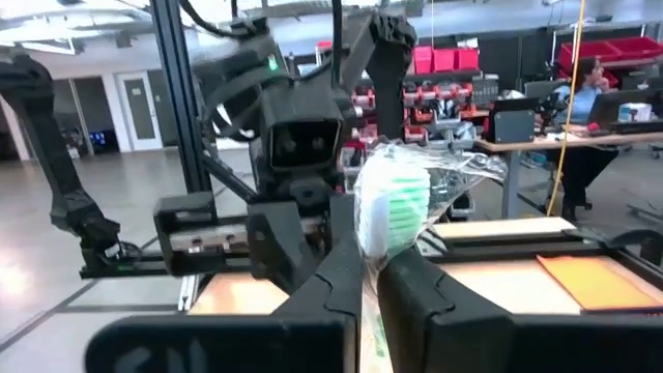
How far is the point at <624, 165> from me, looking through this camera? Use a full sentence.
The estimated depth of the point at <624, 165> from the camera is 3.63m.
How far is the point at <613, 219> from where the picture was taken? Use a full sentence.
The camera is separated from the point at <613, 219> by 2.48m.
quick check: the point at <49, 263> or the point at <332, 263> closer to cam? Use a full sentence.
Checking the point at <49, 263> against the point at <332, 263>, the one with less depth is the point at <332, 263>.
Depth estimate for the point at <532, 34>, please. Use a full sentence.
As far as I can tell, the point at <532, 34> is 3.90m from the camera.
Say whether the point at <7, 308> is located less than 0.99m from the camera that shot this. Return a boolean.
False
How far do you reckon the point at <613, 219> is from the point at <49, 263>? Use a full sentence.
The distance from the point at <613, 219> to the point at <49, 263> is 4.37m.
